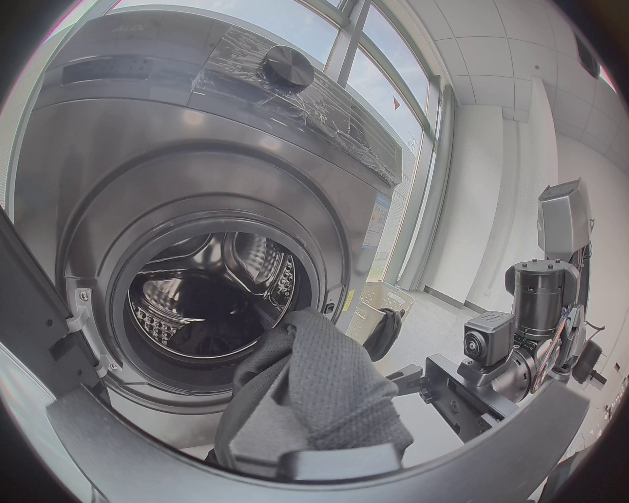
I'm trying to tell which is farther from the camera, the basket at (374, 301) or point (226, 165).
The basket at (374, 301), it's more distant.

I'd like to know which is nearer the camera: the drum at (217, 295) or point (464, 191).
The drum at (217, 295), by the look of it.

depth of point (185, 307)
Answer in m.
I'd estimate 0.437 m.

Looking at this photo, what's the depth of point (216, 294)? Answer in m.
Roughly 0.487 m from the viewpoint.

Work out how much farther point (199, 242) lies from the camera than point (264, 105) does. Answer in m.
Around 0.258 m, I think.

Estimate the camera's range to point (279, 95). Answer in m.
About 0.138 m from the camera.

